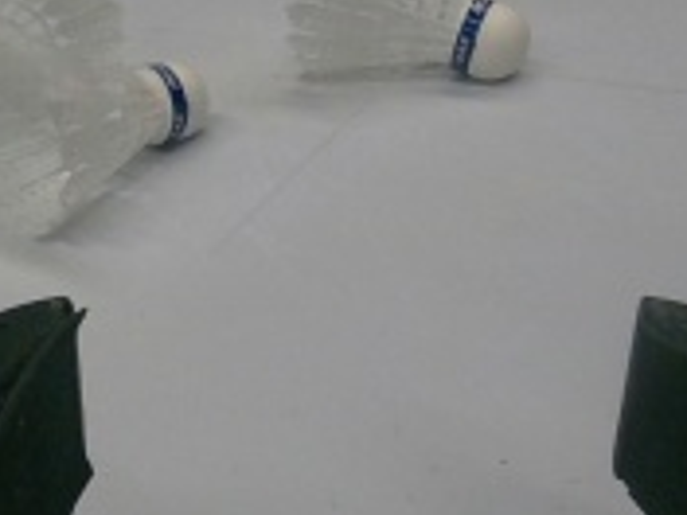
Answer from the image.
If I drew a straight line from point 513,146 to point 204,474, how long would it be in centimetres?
about 15.3 cm
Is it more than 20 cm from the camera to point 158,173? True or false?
true
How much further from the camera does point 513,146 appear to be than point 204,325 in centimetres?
about 6.2 cm
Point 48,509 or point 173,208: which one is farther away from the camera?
point 173,208
